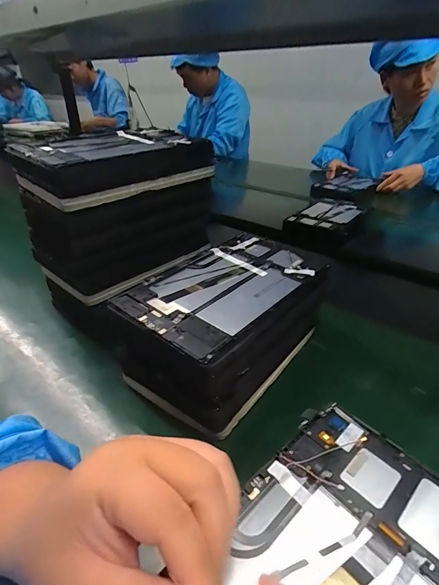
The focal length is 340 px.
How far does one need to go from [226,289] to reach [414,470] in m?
0.242

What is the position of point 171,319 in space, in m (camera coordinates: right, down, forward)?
(-0.048, 0.027, 0.346)

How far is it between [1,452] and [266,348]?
24.6 cm

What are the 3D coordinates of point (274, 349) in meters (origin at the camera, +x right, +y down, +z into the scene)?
(0.063, 0.065, 0.390)

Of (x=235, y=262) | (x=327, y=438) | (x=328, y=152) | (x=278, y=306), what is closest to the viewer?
(x=327, y=438)

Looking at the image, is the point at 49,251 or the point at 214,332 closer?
the point at 214,332

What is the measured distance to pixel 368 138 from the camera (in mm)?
1429

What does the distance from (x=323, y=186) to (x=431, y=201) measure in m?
0.404

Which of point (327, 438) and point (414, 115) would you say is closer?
point (327, 438)

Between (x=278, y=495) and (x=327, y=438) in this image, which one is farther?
(x=327, y=438)

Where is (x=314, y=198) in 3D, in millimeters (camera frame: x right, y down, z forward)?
(327, -322, 1175)

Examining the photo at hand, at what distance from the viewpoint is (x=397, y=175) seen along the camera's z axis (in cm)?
118.0

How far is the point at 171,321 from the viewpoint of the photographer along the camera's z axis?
34.3cm

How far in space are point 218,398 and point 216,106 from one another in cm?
191.0

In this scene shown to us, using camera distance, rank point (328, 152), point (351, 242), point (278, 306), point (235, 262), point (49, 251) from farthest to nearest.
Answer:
point (328, 152)
point (351, 242)
point (49, 251)
point (235, 262)
point (278, 306)

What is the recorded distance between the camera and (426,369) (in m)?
0.452

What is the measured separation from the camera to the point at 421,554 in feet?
0.609

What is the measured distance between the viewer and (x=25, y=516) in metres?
0.179

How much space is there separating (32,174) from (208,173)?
25.0cm

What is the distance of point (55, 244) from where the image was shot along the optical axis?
0.477 m

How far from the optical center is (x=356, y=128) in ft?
4.783

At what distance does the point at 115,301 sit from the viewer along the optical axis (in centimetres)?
37.4

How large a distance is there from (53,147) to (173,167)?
0.522 feet
